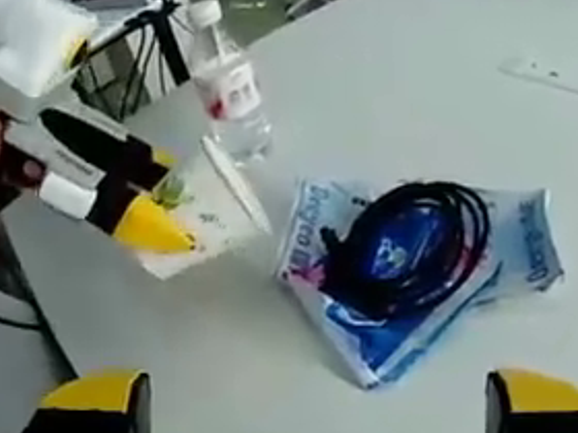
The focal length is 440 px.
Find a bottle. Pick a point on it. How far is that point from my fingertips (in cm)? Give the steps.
Where the fingertips would meet: pixel (342, 359), depth ≈ 12.8 cm
Bottle: pixel (223, 71), depth ≈ 38.7 cm
Ahead = object depth - fingertip depth = 38.7 - 12.8 = 25.9 cm
Right of the fingertips ≈ -8.7 cm
Down from the fingertips ≈ -15.7 cm
Distance = sqrt(ahead^2 + right^2 + down^2) = sqrt(25.9^2 + (-8.7)^2 + (-15.7)^2) = 31.5 cm
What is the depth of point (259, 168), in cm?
45.3
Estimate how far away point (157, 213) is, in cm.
24.4
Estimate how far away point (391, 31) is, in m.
0.678
